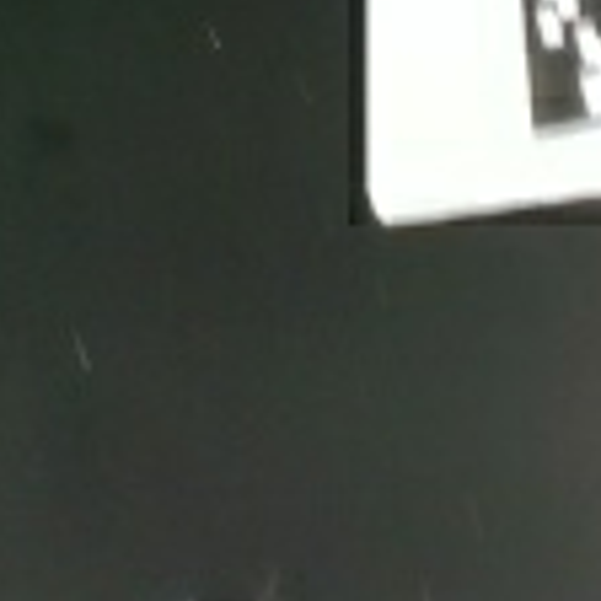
So how far away from us is the spot at (405, 378) in this picture, in meters? 0.25
Estimate the distance between the camera and the spot at (50, 453). [meters] 0.27
From where the camera stands, is the spot at (539, 523) or the spot at (45, 415) closer? spot at (539, 523)
What depth does the camera see the spot at (34, 501) at, in meters? 0.26
How much distance separates the camera from the spot at (372, 270), in meters? 0.26
